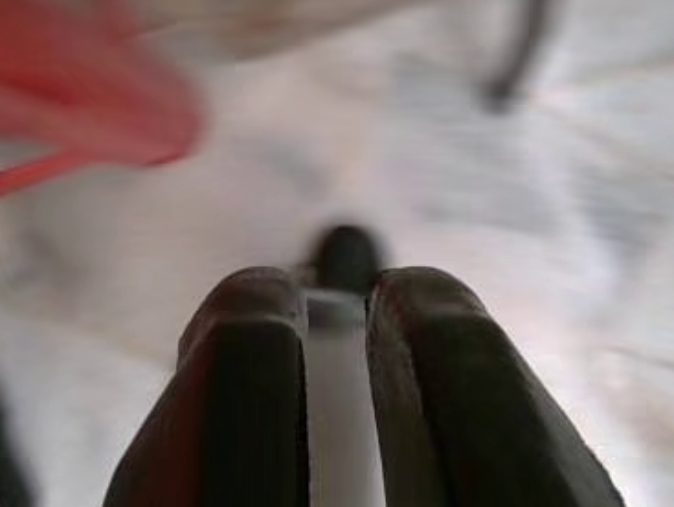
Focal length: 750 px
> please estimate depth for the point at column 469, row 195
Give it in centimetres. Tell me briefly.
Approximately 64.7 cm.
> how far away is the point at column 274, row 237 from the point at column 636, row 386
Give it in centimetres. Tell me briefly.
Just about 35.0 cm.
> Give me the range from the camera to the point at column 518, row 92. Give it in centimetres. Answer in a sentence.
The point at column 518, row 92 sits about 63.8 cm away.
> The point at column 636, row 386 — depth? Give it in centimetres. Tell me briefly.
Somewhere near 67.8 cm.
